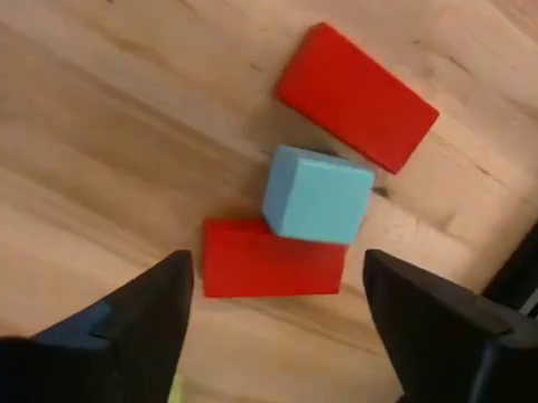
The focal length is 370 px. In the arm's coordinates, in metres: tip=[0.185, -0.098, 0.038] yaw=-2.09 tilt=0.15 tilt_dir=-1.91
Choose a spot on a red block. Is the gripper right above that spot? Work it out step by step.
Red block: at (336, 85)
Spot straight below the gripper: (258, 211)
Gap right in the image ≈ 0.029 m
Gap up in the image ≈ 0.050 m
Image right, in the arm's axes = (cos(yaw), sin(yaw)) = (cos(-2.09), sin(-2.09)) = (-0.496, -0.868)
Image up, in the arm's axes = (-sin(yaw), cos(yaw)) = (0.868, -0.496)
Move = gap right × image right + gap up × image up = 0.029 × (-0.496, -0.868) + 0.050 × (0.868, -0.496) = (0.029, -0.050) m
New position = tip + move = (0.185, -0.098) + (0.029, -0.050) = (0.214, -0.148) m
Length of the move = √(0.029² + (-0.050)²) = 0.058 m
Lined up (within 0.02 m)? 0.058 ≥ 0.02, so no
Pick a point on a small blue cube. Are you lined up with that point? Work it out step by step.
Small blue cube: at (319, 186)
Spot straight below the gripper: (258, 211)
Gap right in the image ≈ 0.019 m
Gap up in the image ≈ 0.015 m
Image right, in the arm's axes = (cos(yaw), sin(yaw)) = (cos(-2.09), sin(-2.09)) = (-0.496, -0.868)
Image up, in the arm's axes = (-sin(yaw), cos(yaw)) = (0.868, -0.496)
Move = gap right × image right + gap up × image up = 0.019 × (-0.496, -0.868) + 0.015 × (0.868, -0.496) = (0.004, -0.024) m
New position = tip + move = (0.185, -0.098) + (0.004, -0.024) = (0.189, -0.122) m
Length of the move = √(0.004² + (-0.024)²) = 0.024 m
Lined up (within 0.02 m)? 0.024 ≥ 0.02, so no
